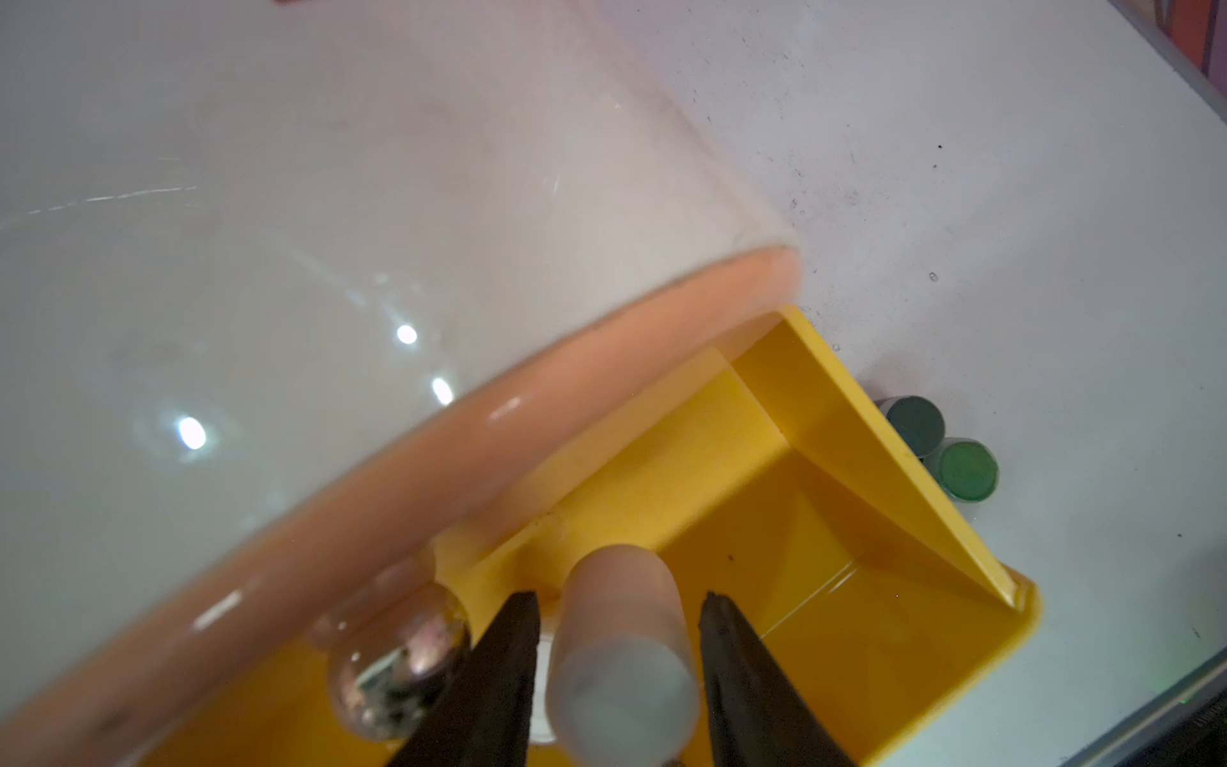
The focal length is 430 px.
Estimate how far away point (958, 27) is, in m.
0.302
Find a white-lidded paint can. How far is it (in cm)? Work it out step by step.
Position in the image: (620, 690)
Edge pixels: (552, 656), (693, 656)
Span in the image = 693 - 552 = 141 px
Real span ~ 2.7 cm
Depth = focal length * real span / span in the image = 430 * 2.7 / 141 = 8.2 cm
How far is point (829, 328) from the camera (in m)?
0.282
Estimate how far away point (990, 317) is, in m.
0.275
